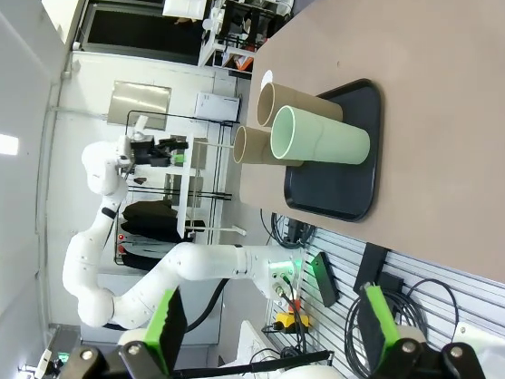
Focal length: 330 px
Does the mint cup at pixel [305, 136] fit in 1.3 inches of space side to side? no
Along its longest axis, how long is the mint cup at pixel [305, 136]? ~7 inches
